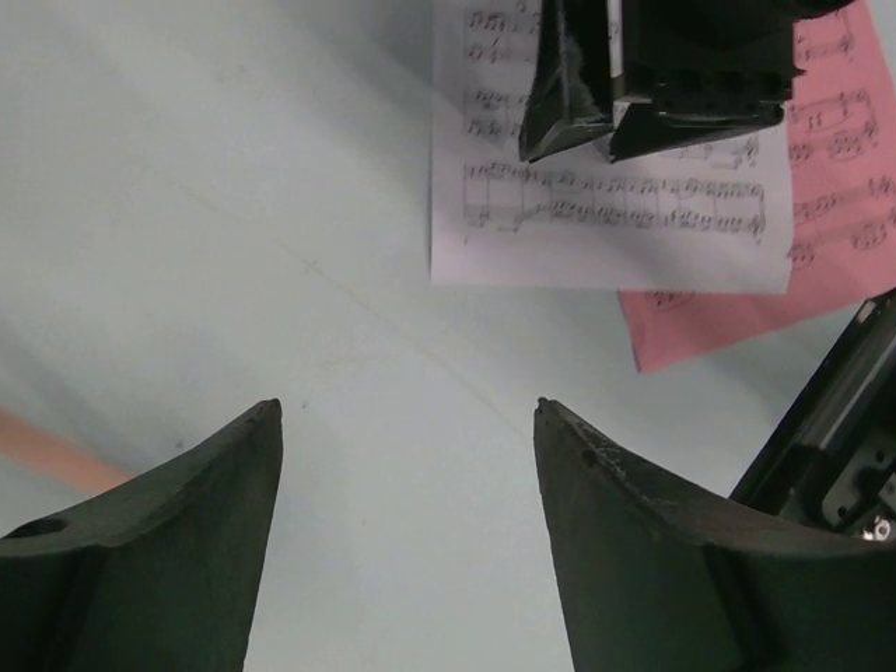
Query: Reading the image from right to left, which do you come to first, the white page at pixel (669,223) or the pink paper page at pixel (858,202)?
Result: The pink paper page.
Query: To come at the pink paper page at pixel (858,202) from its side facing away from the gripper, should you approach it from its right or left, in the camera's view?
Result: Right.
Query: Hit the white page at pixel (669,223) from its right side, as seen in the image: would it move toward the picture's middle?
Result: Yes.
